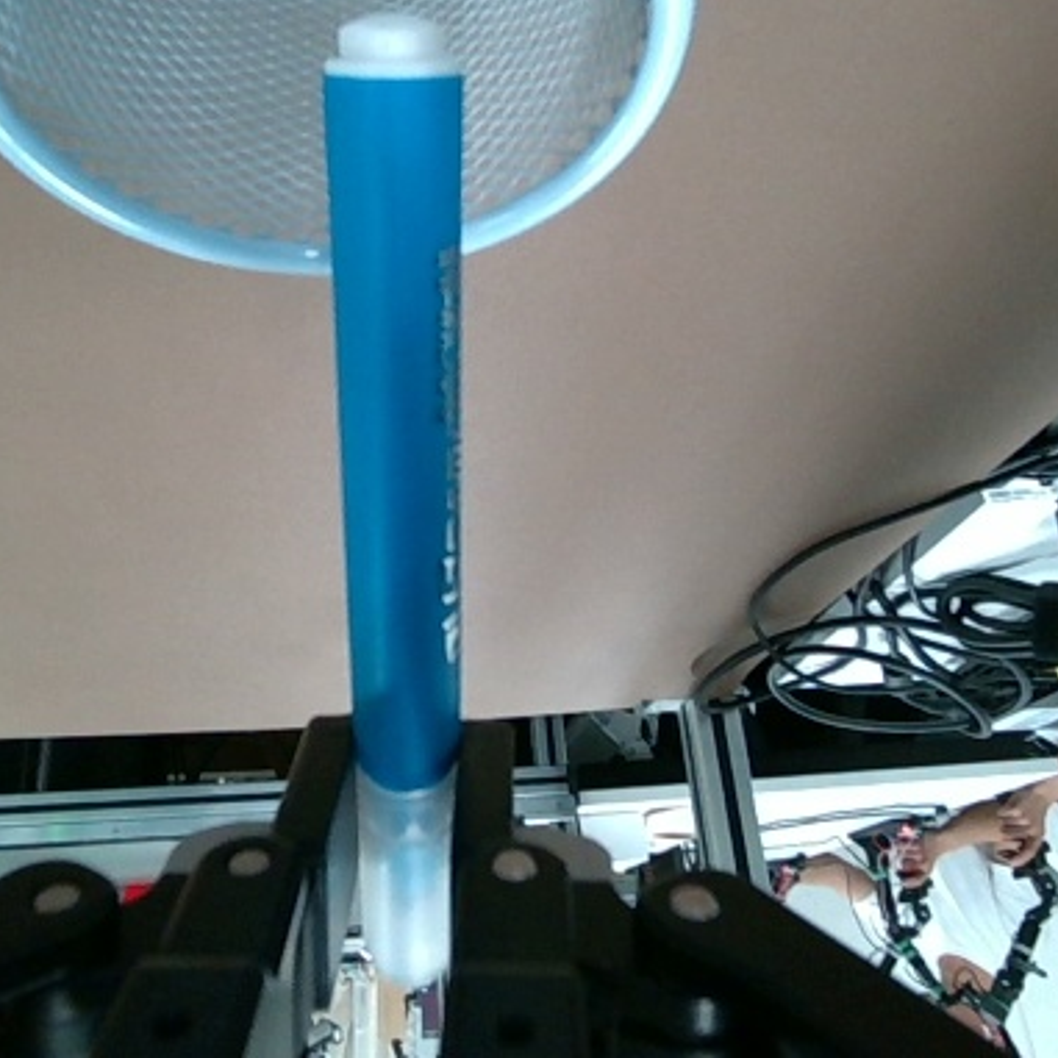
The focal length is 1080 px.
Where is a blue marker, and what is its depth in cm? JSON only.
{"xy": [390, 79], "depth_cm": 10.1}
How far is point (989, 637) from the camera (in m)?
0.65
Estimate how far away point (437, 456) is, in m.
0.12
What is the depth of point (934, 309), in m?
0.37
